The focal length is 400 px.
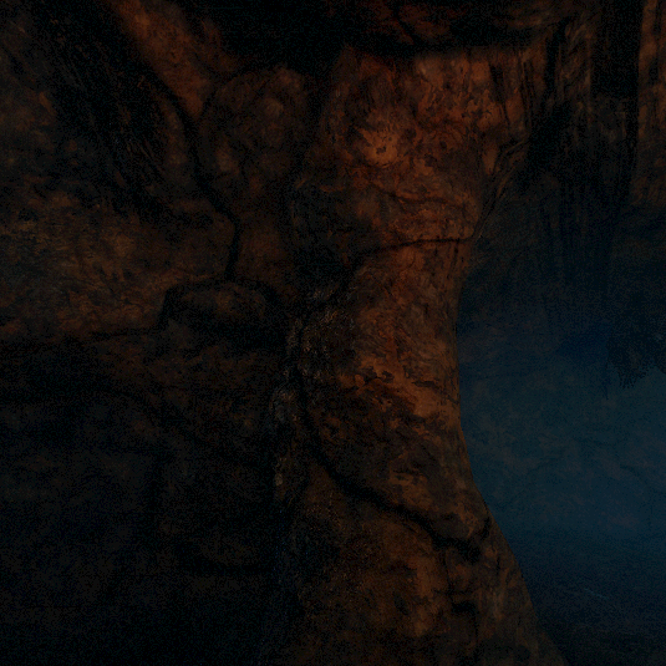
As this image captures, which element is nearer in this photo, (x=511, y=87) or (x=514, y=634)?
(x=514, y=634)

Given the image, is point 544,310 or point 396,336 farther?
point 544,310

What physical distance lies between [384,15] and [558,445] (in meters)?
11.5

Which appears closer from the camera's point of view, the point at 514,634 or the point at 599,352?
the point at 514,634

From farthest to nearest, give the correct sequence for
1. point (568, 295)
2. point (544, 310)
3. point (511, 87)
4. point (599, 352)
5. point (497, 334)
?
1. point (599, 352)
2. point (497, 334)
3. point (544, 310)
4. point (568, 295)
5. point (511, 87)

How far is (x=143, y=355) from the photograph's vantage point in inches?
153

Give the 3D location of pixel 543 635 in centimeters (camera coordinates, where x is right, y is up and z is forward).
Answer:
(154, -221, 288)

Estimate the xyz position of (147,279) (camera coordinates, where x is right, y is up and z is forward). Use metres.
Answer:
(-1.80, 0.51, 3.87)

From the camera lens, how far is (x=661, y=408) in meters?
11.4

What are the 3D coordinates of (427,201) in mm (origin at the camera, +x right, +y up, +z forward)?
(785, 1091, 3342)

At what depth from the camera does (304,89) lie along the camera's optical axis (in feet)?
11.8

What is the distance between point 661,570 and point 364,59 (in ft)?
30.5

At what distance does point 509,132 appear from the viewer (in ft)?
12.1

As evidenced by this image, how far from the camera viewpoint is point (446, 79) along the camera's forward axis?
331cm

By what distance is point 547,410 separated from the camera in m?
11.5

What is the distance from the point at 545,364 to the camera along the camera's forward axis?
10830 millimetres

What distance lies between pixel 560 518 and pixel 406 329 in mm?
9842

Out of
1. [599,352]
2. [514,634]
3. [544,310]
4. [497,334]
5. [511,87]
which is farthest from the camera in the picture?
[599,352]

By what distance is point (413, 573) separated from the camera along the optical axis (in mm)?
2501

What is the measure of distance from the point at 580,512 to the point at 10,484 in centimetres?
1174

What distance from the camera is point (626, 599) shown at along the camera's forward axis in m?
5.56

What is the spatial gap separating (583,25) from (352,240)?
2.35m

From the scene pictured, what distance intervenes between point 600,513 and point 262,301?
1129 cm
